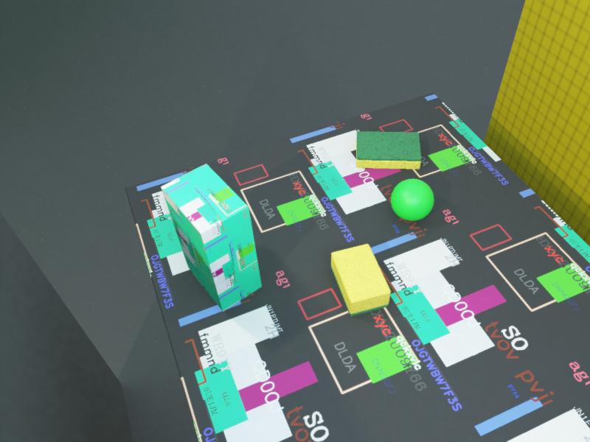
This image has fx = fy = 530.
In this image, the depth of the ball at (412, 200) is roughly 810 millimetres.
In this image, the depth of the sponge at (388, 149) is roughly 933 millimetres.
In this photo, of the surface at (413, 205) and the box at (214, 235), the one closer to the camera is the box at (214, 235).
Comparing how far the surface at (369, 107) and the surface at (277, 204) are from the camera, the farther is the surface at (369, 107).
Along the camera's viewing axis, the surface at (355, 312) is 742 millimetres out.
